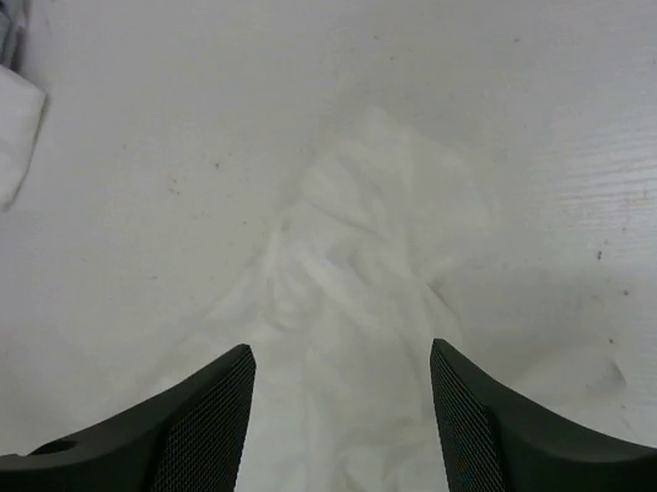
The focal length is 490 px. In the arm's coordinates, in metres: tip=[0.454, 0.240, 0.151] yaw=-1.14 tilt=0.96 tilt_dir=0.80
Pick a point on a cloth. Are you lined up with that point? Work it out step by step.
Cloth: at (1, 104)
Where the gripper would land if lowered vertically: (452, 324)
Gap right in the image ≈ -0.348 m
Gap up in the image ≈ 0.170 m
Image right, in the arm's axes = (cos(yaw), sin(yaw)) = (cos(-1.14), sin(-1.14)) = (0.418, -0.909)
Image up, in the arm's axes = (-sin(yaw), cos(yaw)) = (0.909, 0.418)
Move = gap right × image right + gap up × image up = -0.348 × (0.418, -0.909) + 0.170 × (0.909, 0.418) = (0.009, 0.387) m
New position = tip + move = (0.454, 0.240) + (0.009, 0.387) = (0.463, 0.627) m
Distance to move = √(0.009² + 0.387²) = 0.387 m
Lined up (within 0.02 m)? 0.387 ≥ 0.02, so no
